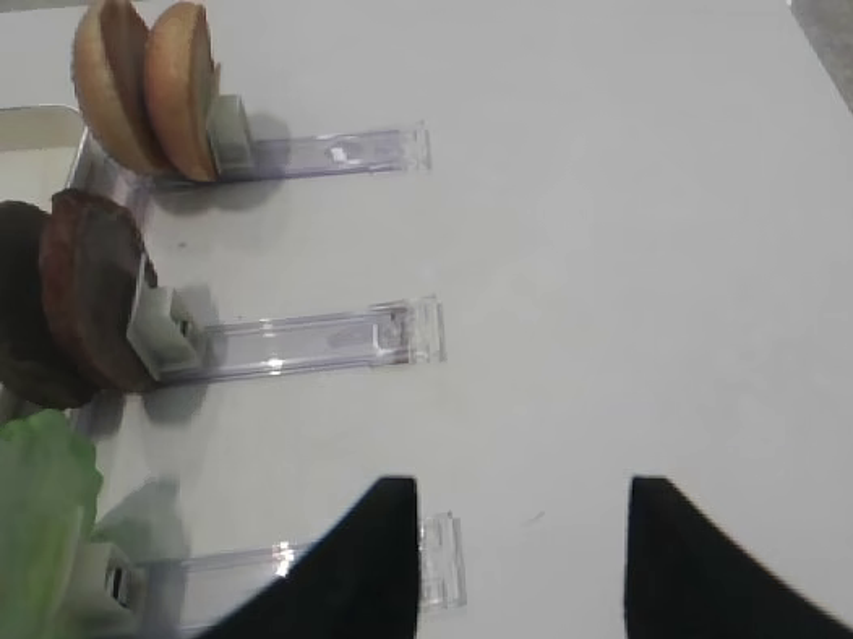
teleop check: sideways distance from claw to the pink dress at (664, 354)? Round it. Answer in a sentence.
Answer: I don't see the pink dress anywhere in the frame.
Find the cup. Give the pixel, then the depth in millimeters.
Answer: The camera can't see the cup from here.
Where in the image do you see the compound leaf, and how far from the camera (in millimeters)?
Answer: I can't spot any compound leaf.
